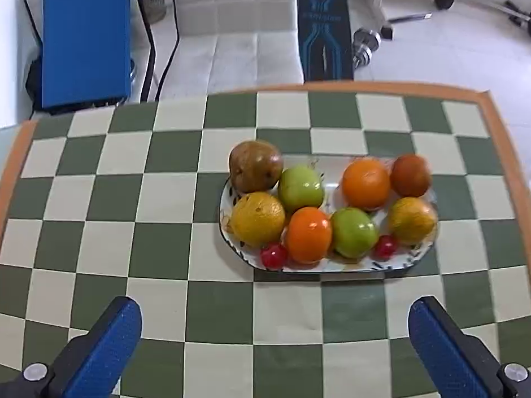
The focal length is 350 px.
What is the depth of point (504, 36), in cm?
185.8
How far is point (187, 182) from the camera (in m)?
0.465
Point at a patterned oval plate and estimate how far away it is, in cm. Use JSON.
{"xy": [328, 166], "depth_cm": 45.5}
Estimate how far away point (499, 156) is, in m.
0.490
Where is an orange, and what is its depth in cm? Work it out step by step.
Location: (309, 233)
Edge pixels: (299, 262), (317, 209)
Size in the image = sqrt((317 - 299)**2 + (262 - 209)**2) = 56 px
Actual size ~ 6.2 cm
Depth = focal length * actual size / size in the image = 350 * 6.2 / 56 = 38.8 cm
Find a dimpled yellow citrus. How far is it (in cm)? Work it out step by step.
Location: (259, 217)
Edge pixels: (249, 245), (266, 192)
Size in the image = sqrt((266 - 249)**2 + (245 - 192)**2) = 56 px
Actual size ~ 6.1 cm
Depth = focal length * actual size / size in the image = 350 * 6.1 / 56 = 38.1 cm
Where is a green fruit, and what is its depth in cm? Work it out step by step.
Location: (353, 227)
Edge pixels: (353, 207), (357, 258)
Size in the image = sqrt((357 - 353)**2 + (258 - 207)**2) = 51 px
Actual size ~ 5.8 cm
Depth = focal length * actual size / size in the image = 350 * 5.8 / 51 = 39.8 cm
